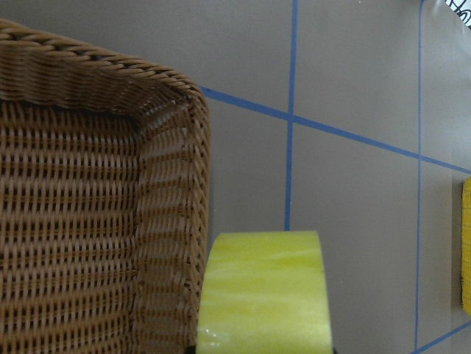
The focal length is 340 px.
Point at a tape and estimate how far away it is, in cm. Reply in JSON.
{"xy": [266, 305], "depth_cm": 12.7}
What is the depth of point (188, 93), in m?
0.273
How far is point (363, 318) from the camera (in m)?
0.560
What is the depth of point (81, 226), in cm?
26.9
